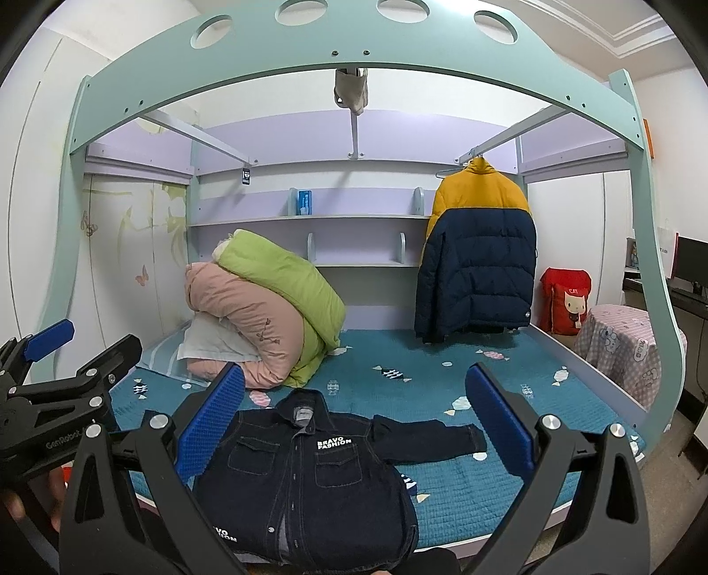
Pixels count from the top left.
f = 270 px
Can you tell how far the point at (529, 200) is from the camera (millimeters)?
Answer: about 1269 millimeters
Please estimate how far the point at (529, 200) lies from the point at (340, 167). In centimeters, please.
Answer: about 108.3 centimeters
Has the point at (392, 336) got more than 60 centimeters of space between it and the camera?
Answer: yes
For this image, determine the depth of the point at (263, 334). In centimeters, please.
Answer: about 88.6 centimeters
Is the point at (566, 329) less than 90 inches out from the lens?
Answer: yes
